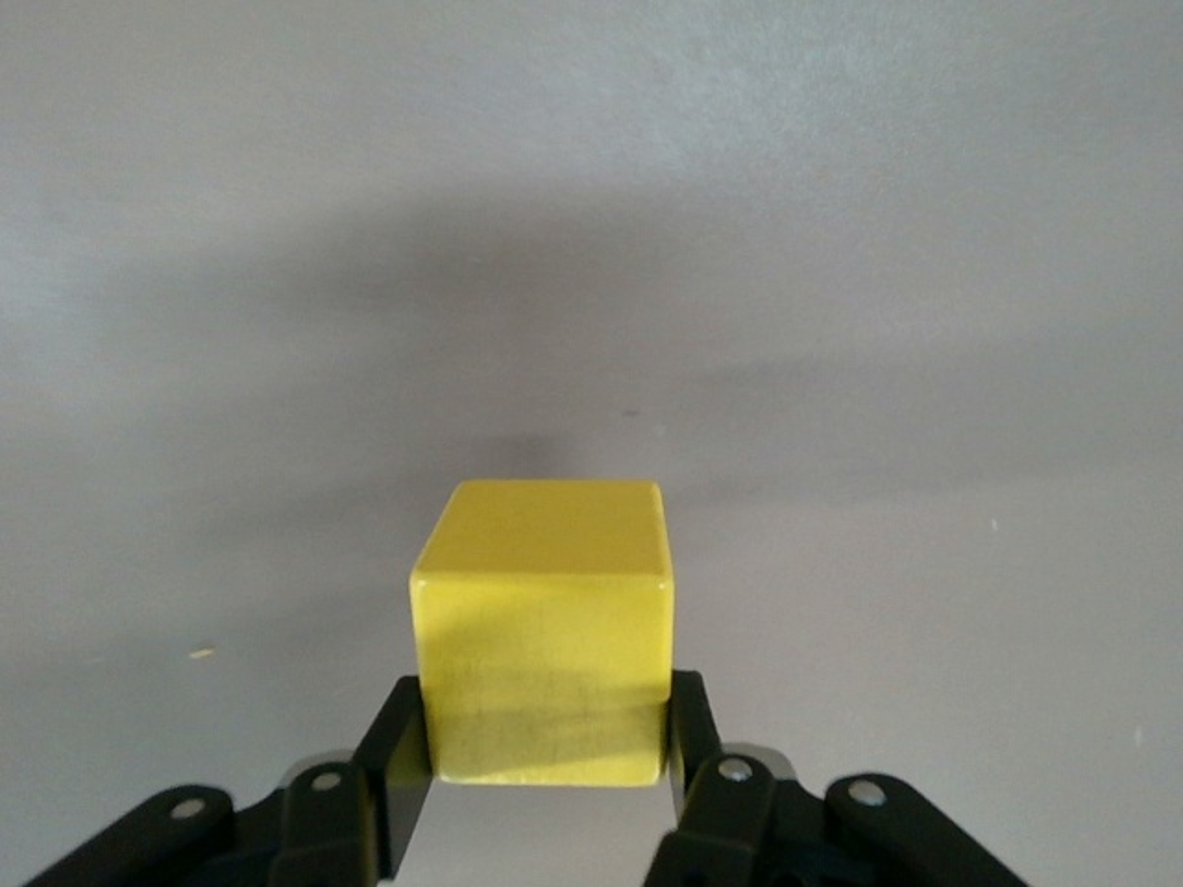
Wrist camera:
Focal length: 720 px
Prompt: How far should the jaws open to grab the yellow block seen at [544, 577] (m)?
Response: About 0.048 m, judging by the image.

